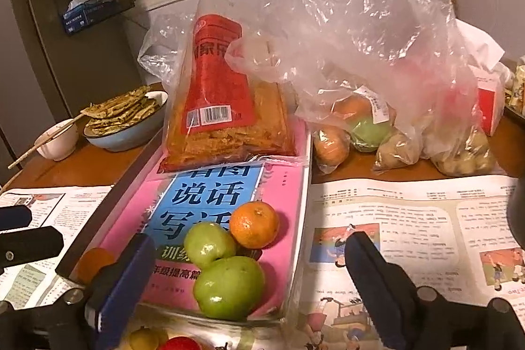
Which of these two is further from the camera: the orange @ (253, 223), the green fruit @ (227, 288)?
The orange.

How much jaw opening does the orange @ (253, 223) require in inches?
1.6 in, roughly.

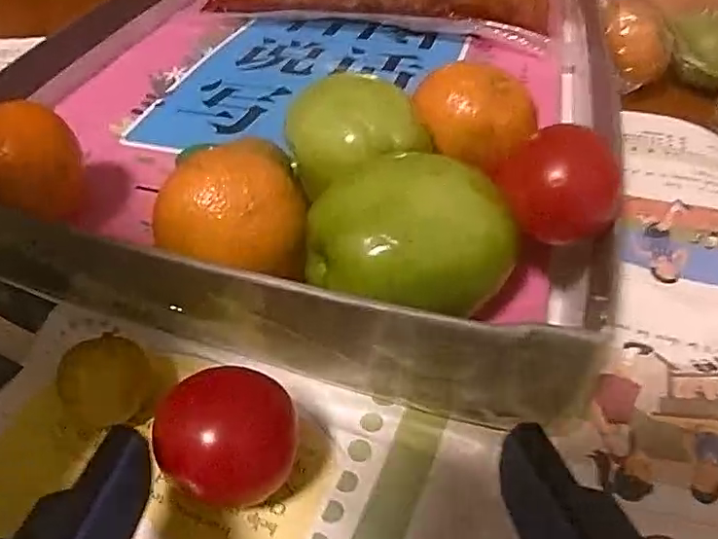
How much jaw opening does the red tomato @ (224, 432) require in inches?
1.2 in, roughly.

